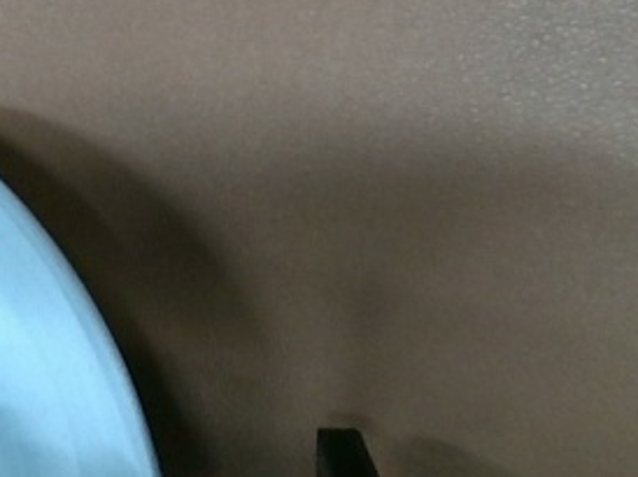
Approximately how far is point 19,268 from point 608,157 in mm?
107

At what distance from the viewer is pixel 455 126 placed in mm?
157

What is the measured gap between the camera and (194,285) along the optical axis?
0.170 m

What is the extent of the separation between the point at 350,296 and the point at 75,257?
0.054 meters

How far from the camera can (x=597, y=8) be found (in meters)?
0.150

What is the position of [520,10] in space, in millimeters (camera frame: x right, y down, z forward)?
(33, -38, 153)

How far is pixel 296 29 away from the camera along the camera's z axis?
0.525 ft

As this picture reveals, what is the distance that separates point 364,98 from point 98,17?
5.4cm

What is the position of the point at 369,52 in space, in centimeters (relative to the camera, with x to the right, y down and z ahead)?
(0.8, -3.3, 15.8)

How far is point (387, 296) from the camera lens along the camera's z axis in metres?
0.163

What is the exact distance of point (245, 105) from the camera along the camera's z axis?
16.3 centimetres

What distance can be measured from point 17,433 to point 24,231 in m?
0.043

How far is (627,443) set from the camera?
0.517 ft

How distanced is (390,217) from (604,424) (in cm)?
4.7

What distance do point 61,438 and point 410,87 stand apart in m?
0.093

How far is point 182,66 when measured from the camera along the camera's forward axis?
16.5 cm

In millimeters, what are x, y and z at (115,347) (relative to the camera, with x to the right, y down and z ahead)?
(-36, 19, 159)

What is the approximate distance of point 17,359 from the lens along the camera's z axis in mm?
173
